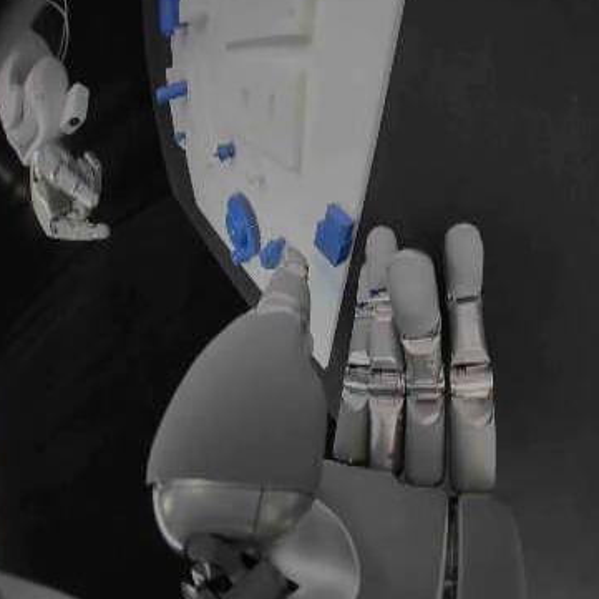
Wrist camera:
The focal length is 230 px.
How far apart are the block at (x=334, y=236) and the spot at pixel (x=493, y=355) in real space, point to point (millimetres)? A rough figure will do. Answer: 121 millimeters
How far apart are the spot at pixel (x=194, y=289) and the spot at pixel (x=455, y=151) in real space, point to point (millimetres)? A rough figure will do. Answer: 889 millimeters
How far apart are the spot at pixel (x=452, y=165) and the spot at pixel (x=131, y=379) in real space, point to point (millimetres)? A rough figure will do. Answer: 858 millimeters
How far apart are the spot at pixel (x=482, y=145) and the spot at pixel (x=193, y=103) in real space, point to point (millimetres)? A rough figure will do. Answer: 319 millimeters
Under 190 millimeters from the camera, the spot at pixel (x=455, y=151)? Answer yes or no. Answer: yes
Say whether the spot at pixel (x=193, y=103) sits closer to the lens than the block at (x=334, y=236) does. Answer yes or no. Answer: no
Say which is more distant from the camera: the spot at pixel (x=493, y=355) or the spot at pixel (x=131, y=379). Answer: the spot at pixel (x=131, y=379)
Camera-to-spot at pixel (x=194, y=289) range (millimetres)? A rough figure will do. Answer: 836 millimeters
